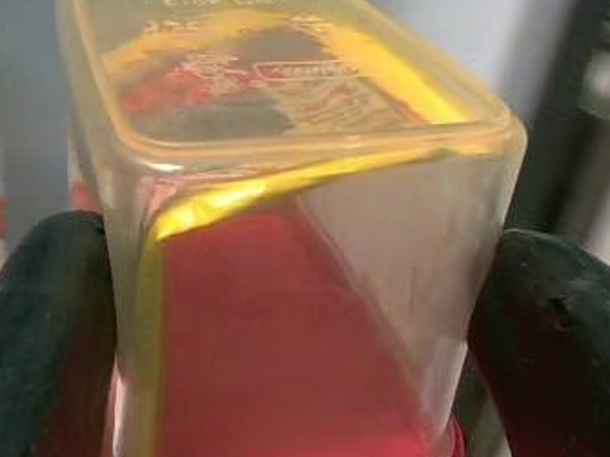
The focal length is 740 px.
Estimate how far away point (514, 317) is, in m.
0.087
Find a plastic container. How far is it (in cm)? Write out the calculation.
Location: (297, 172)
Endpoints: (114, 264), (495, 235)
Size in the image = √((495 - 114)² + (264 - 235)²) = 382 px
Real size ≈ 4.6 cm
Depth = focal length · real size / size in the image = 740 · 4.6 / 382 = 8.9 cm
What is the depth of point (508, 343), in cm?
8.8
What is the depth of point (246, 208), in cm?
8.2
